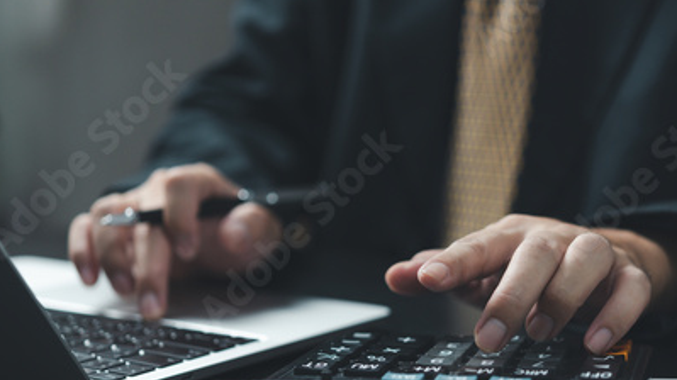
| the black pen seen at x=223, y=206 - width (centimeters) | 1.0 |
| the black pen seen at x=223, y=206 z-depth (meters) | 0.751 |
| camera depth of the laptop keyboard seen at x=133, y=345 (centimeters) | 56.2 |
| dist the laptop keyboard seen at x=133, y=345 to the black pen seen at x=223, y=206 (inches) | 7.9 |
